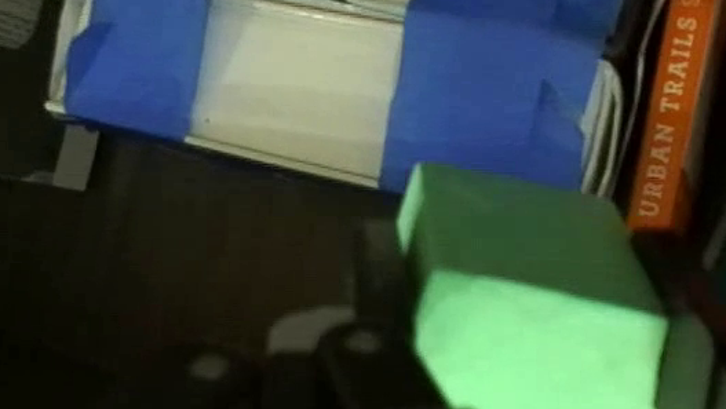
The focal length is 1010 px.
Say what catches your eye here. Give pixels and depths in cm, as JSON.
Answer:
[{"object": "orange book", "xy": [696, 3], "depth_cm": 33.1}, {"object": "green block", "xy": [547, 375], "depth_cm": 16.0}]

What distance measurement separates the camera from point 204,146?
1.183 feet

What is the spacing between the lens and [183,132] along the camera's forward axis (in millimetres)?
363

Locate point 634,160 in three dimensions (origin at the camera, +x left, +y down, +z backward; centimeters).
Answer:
(-9.1, -1.5, -34.2)

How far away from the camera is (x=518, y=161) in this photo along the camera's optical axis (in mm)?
319

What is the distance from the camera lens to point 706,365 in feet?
0.45

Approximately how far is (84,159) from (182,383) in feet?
1.87

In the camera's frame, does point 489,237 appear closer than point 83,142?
Yes

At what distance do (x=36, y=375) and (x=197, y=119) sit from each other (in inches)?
12.24

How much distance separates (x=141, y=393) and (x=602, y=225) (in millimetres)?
98

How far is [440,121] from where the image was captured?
325mm

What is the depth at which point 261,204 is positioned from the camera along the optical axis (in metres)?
0.63

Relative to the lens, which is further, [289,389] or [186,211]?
[186,211]

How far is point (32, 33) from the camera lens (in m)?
0.59

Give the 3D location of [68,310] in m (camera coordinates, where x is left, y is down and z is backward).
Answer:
(0.198, 0.071, -0.676)

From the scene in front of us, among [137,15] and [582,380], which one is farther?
[137,15]

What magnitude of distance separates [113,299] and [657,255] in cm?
55.0

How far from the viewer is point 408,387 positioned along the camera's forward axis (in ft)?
0.38
